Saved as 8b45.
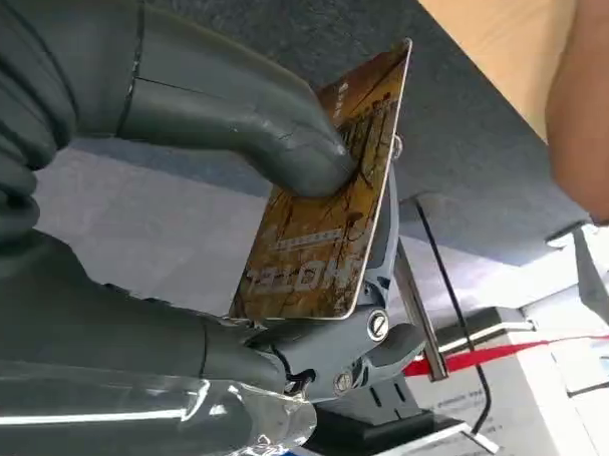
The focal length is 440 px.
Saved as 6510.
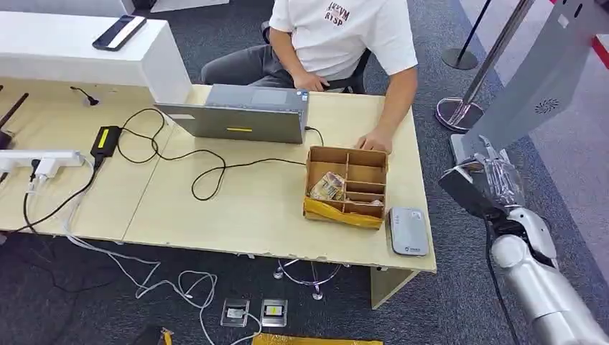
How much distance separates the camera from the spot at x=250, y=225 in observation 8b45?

about 2.08 m

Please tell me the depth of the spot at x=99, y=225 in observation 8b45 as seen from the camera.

about 1.80 m

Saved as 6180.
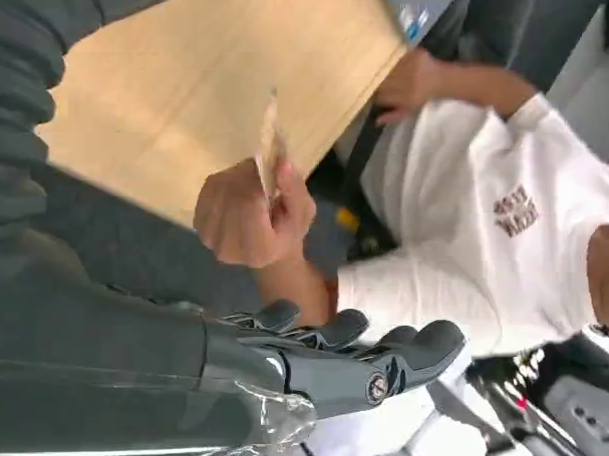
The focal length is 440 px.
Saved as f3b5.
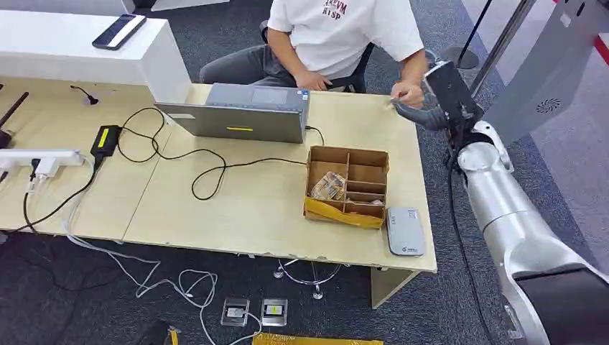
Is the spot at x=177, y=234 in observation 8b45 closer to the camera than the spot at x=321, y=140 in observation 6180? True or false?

false

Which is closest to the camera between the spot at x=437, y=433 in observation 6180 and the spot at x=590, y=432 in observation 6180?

the spot at x=590, y=432 in observation 6180

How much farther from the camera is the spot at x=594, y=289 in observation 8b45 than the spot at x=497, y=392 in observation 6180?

1.11 m

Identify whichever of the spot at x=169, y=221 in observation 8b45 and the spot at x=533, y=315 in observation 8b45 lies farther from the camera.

the spot at x=533, y=315 in observation 8b45

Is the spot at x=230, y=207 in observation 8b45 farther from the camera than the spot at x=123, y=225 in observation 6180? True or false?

true

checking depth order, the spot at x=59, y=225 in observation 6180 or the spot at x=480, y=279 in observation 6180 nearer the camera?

the spot at x=480, y=279 in observation 6180

